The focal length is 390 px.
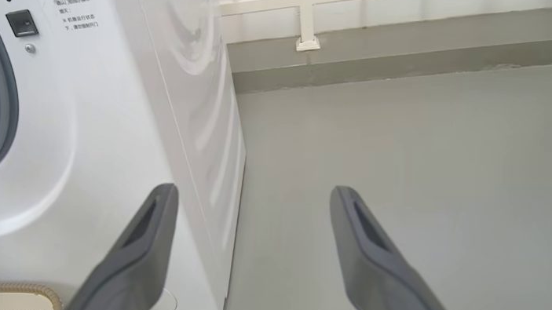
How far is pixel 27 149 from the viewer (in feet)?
1.292

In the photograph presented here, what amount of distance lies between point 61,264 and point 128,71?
30.8 cm

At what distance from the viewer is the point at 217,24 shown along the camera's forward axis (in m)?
0.651

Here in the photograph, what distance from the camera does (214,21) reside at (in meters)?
0.622

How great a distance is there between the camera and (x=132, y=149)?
366 millimetres

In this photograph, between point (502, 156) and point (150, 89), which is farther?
point (502, 156)

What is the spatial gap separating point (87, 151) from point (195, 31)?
218 millimetres

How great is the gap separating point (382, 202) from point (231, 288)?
0.308 m

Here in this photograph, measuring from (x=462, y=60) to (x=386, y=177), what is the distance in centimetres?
49.9

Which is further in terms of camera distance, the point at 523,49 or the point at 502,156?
the point at 523,49

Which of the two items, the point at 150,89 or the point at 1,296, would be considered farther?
the point at 1,296

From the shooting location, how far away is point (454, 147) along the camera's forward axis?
0.819m

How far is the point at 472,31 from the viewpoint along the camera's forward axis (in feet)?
3.667

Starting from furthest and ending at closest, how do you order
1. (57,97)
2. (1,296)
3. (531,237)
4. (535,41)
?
1. (535,41)
2. (531,237)
3. (1,296)
4. (57,97)

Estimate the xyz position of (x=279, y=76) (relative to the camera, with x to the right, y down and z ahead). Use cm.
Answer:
(0.8, -22.1, 108.9)

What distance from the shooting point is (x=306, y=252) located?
65.2cm

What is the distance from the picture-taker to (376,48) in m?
1.107

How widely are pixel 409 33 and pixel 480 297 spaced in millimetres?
827

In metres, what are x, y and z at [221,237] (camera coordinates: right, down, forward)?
(-0.082, 0.124, 0.583)

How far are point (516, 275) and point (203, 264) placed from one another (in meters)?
0.437

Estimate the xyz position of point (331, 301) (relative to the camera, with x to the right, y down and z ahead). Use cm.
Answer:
(7.9, 21.0, 57.4)

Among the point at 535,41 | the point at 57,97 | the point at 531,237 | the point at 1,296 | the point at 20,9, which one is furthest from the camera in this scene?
the point at 535,41

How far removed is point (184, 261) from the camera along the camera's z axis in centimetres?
46.7
